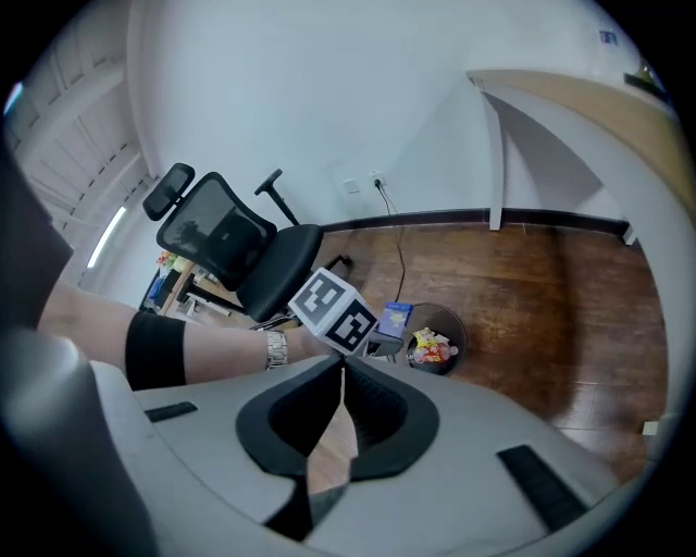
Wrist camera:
Q: how far is it pixel 435,198 to pixel 395,172
Answer in centimetres. Roughly is fine. Leave out the unit.
A: 27
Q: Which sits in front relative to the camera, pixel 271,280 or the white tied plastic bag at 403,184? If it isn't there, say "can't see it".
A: can't see it
Q: Measure the straight-line distance from pixel 293,175 to the bin at 435,338. Answer in centimetres. Roughly is fine. Leave out the unit. If it isn't there, say "can't see it".
A: 129
Q: What's the distance between pixel 476,244 and pixel 484,222? Answer in centimetres. Roughly is fine. Leave out the unit.
A: 17
